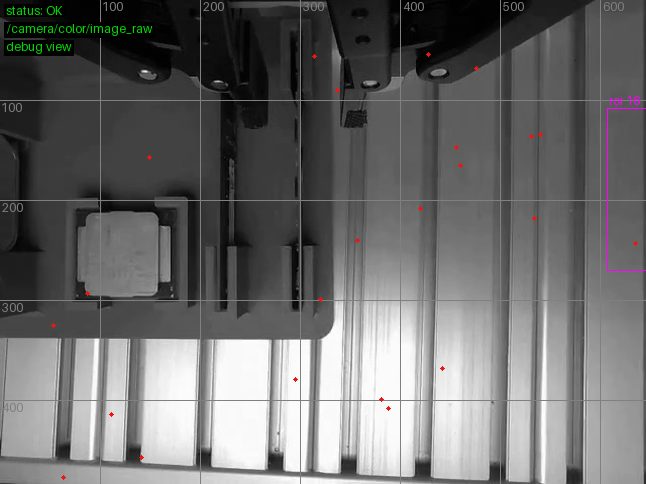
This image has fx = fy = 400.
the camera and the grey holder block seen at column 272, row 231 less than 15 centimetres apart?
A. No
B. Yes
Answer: A
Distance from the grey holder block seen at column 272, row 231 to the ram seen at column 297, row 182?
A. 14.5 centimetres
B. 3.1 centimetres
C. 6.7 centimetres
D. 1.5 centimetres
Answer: B
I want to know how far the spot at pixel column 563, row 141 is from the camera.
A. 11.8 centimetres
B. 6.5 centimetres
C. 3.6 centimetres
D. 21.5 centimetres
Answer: D
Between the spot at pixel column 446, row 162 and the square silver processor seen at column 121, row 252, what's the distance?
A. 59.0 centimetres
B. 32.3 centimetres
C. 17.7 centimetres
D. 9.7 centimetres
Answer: C
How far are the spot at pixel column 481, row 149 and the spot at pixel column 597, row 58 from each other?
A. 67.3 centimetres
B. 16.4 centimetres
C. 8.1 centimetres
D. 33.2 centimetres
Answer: C
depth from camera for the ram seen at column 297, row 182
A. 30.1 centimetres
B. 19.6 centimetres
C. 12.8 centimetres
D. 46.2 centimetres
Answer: B
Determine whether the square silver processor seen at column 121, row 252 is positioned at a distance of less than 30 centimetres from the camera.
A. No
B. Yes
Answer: B
